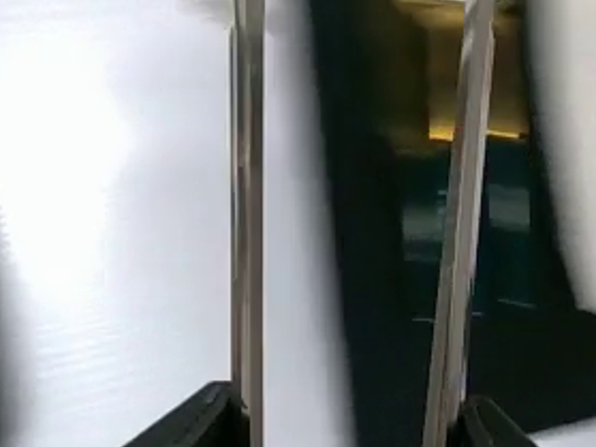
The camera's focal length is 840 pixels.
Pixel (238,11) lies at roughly 37.9 cm from the camera.
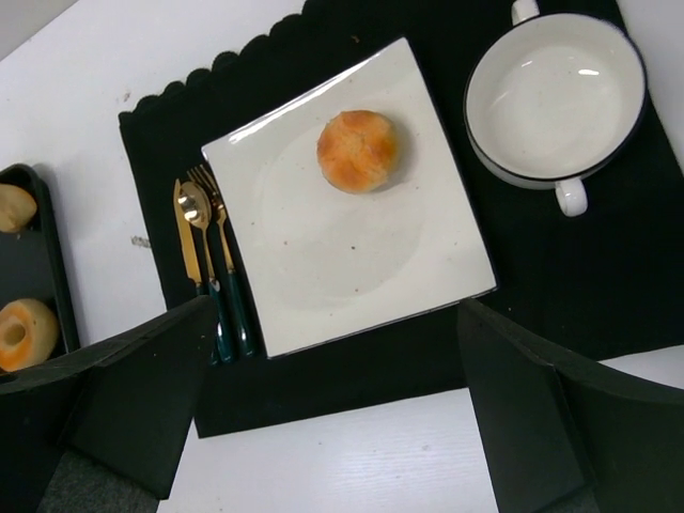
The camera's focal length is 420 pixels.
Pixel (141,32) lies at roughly 46.5 cm from the camera.
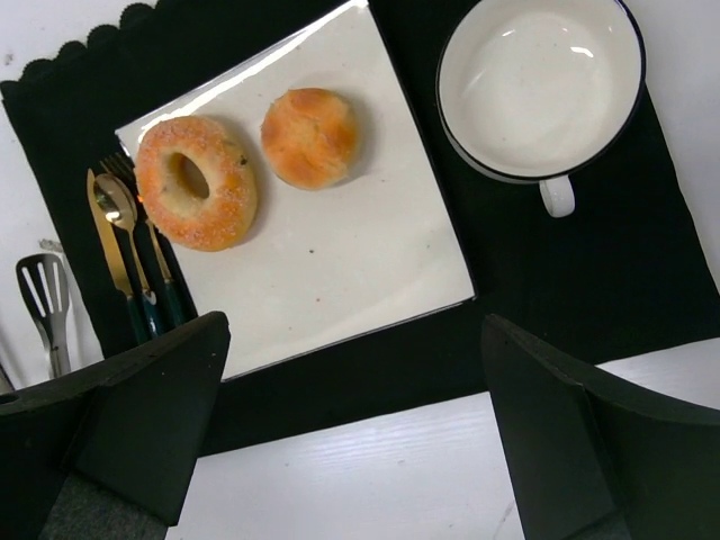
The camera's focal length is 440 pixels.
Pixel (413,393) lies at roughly 32.5 cm from the camera.
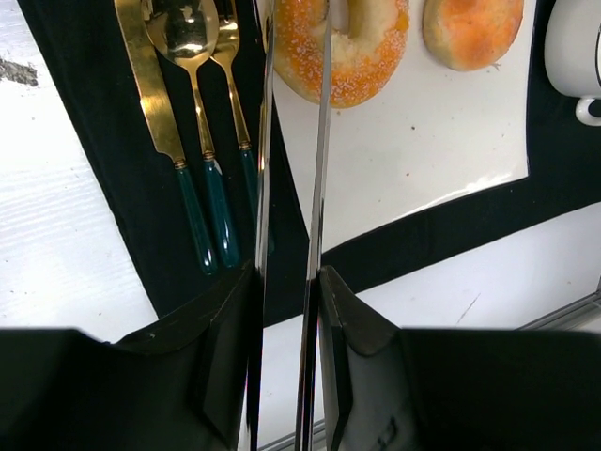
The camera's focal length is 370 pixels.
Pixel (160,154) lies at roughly 22.9 cm from the camera.
